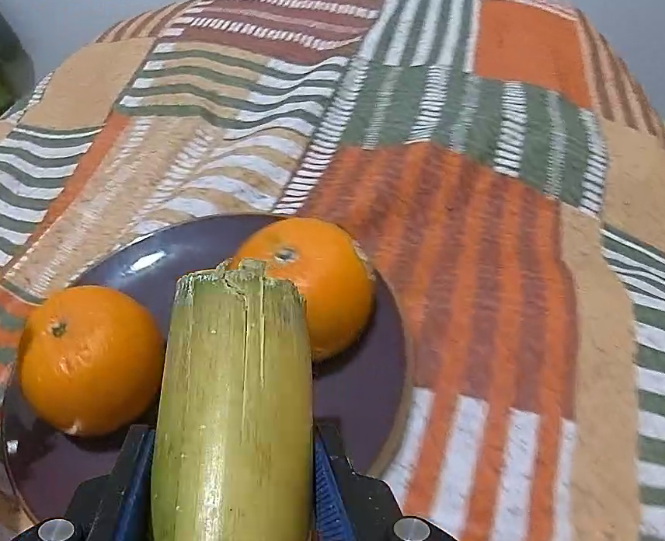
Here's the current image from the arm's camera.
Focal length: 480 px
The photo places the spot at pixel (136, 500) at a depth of 3.1 inches.
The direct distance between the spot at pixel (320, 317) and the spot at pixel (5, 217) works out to 12.1 inches.
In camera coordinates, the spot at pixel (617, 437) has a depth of 6.8 inches.
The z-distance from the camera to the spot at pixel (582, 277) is 9.4 inches.
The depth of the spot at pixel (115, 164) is 13.4 inches.
